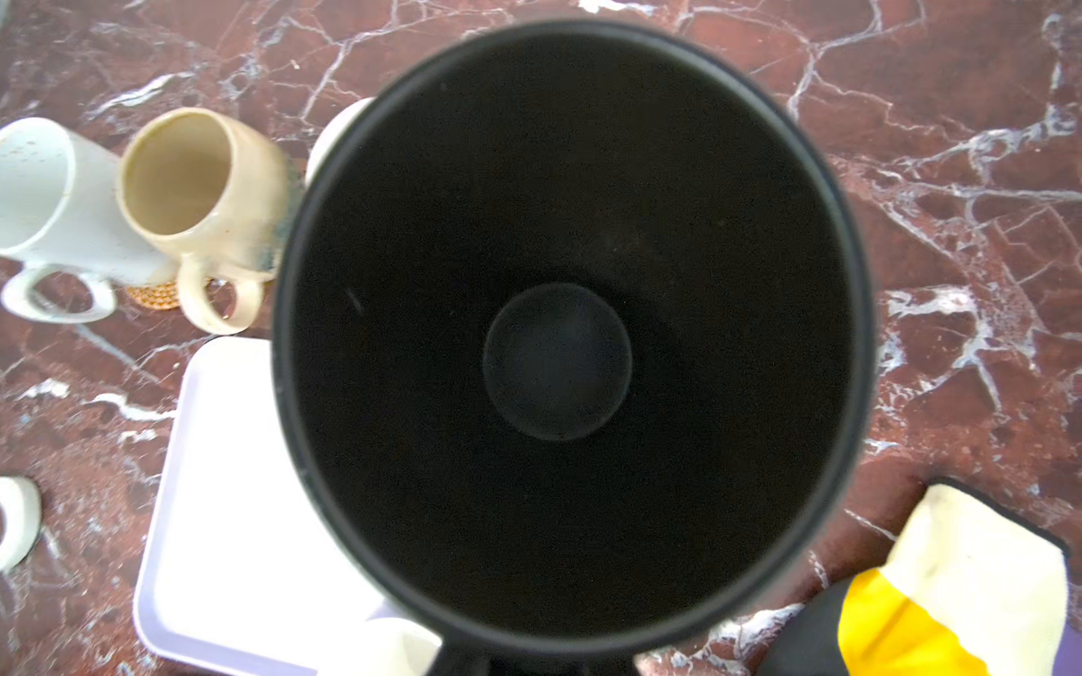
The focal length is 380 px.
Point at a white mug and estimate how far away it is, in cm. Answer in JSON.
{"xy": [99, 245], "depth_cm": 26.8}
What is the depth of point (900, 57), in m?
0.281
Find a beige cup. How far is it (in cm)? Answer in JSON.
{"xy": [208, 184], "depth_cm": 28.1}
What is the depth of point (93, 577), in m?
0.311
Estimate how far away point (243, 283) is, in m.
0.276
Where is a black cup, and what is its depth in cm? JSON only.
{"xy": [576, 325], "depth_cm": 14.9}
